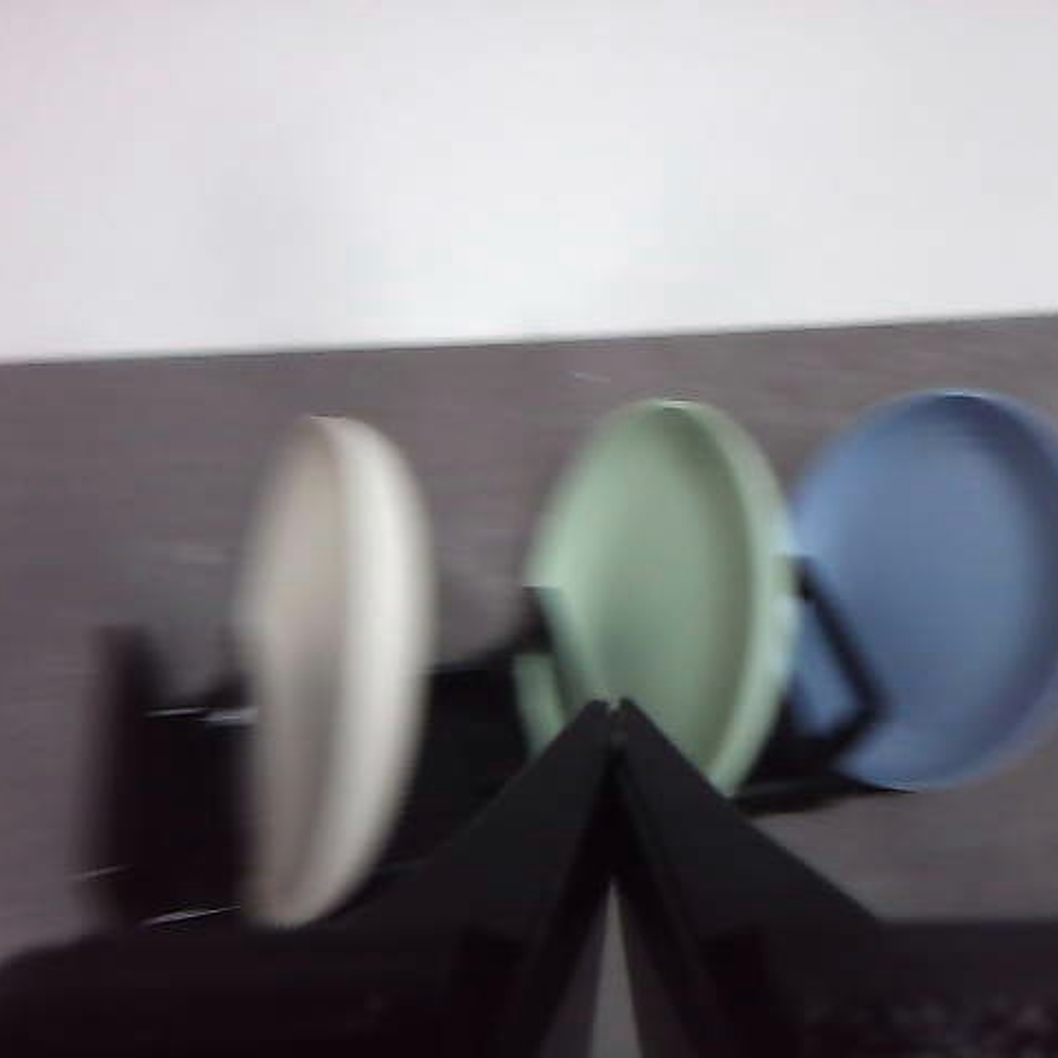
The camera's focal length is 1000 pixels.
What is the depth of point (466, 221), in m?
0.702
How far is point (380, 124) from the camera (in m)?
0.641
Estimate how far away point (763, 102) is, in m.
0.701
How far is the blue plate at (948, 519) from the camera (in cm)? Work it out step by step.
True size ~ 19.1 cm
Opposite edges: (927, 392), (993, 770)
Apparent size = sqrt((993 - 927)**2 + (770 - 392)**2) = 384 px
Depth = focal length * true size / apparent size = 1000 * 19.1 / 384 = 49.7 cm
